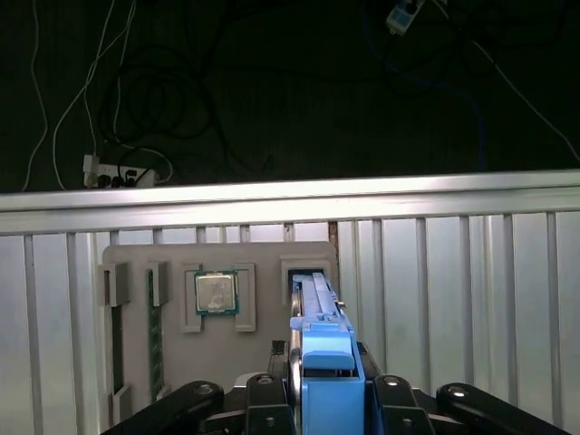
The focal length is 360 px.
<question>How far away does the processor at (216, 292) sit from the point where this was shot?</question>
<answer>approx. 30.6 cm</answer>
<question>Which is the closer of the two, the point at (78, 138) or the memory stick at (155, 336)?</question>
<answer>the memory stick at (155, 336)</answer>
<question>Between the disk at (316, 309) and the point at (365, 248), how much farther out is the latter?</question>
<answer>approx. 16.0 cm</answer>
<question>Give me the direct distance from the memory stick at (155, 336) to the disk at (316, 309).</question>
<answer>approx. 19.5 cm</answer>
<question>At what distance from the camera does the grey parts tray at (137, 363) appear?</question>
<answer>approx. 31.7 cm</answer>
